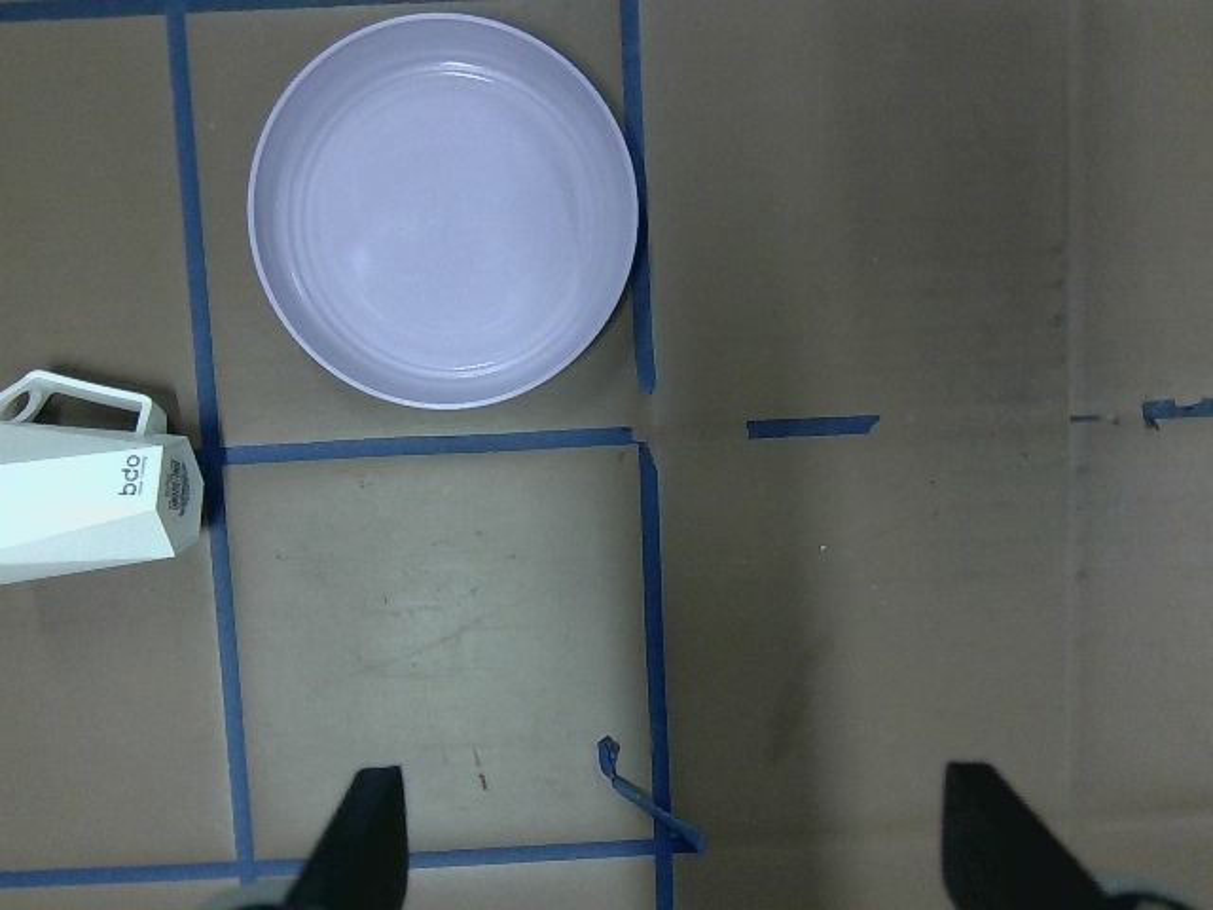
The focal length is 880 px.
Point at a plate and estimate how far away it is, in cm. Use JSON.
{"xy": [444, 209], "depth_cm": 47.0}
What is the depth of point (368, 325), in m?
0.47
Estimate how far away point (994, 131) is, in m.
0.48
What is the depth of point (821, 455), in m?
0.49
